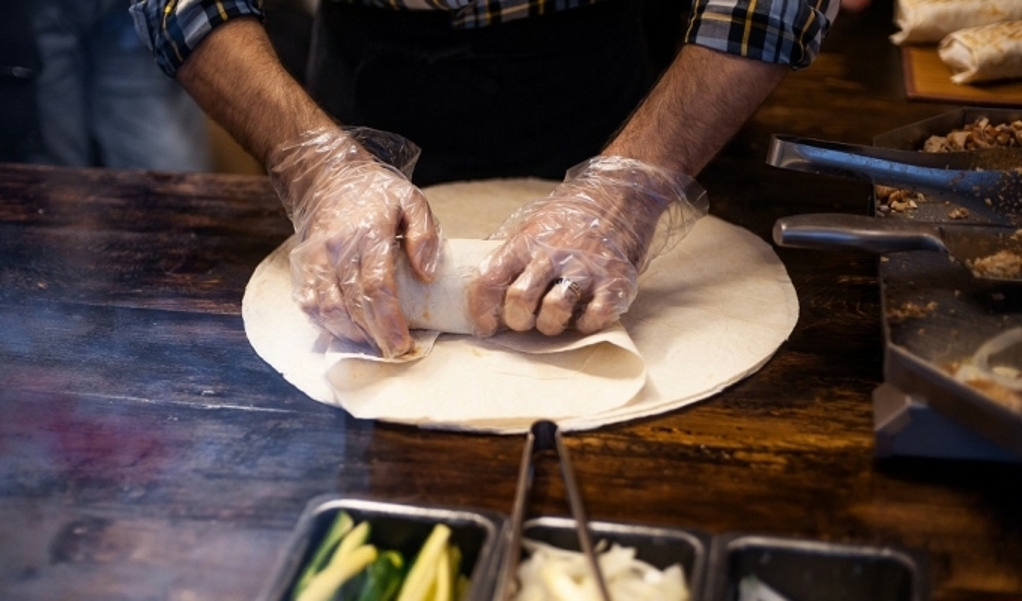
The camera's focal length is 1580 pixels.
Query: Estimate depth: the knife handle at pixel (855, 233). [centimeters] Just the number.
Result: 105.2
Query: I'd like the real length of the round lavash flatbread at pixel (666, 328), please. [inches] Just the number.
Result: 15.0
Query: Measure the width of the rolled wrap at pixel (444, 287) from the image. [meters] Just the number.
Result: 0.072
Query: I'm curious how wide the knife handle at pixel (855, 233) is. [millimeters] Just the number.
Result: 23
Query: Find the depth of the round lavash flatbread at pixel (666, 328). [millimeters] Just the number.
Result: 1147
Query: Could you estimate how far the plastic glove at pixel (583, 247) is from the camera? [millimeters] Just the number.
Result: 1110
